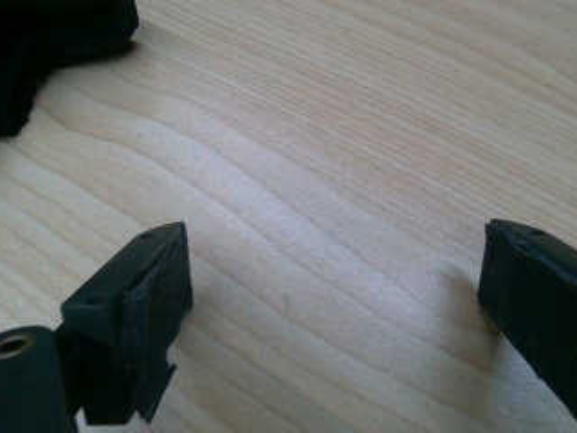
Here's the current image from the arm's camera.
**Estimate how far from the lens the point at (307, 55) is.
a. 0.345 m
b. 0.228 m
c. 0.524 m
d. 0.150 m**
d.

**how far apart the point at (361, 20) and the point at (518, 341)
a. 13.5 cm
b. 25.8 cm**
a.

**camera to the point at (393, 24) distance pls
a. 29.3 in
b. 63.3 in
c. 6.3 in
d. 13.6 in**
c.

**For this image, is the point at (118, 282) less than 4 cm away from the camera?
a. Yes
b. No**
b.

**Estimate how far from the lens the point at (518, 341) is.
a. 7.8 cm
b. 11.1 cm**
a.

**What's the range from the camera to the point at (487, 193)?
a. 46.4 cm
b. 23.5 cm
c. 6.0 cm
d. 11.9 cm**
d.

